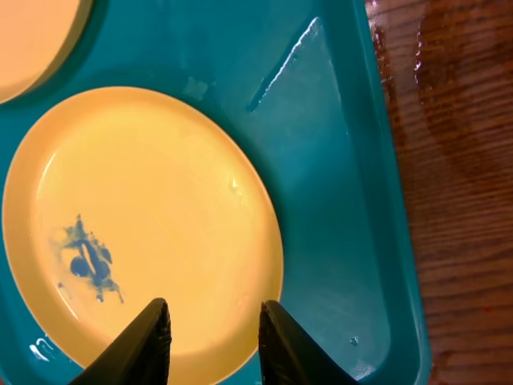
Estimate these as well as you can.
**Question:** Which side of the frame should the arm head for if it wants to touch the plate @ <141, 222>: left or right?
**Answer:** left

**Question:** If the image were cropped to keep only x < width / 2, would the part of the plate @ <141, 222> be cut out?
**Answer:** no

